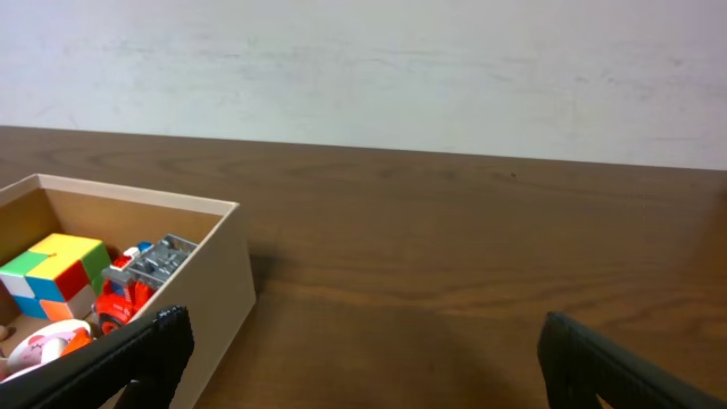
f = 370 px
Please estimate how far the multicoloured plastic cube at column 51, row 276 lies ahead of the gripper tips along its pointing axis. (Unit: centimeters) Answer in JSON. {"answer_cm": 15.0}
In which lateral direction, left or right, does the multicoloured plastic cube at column 51, row 276 sit relative to the gripper? Answer in JSON. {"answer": "left"}
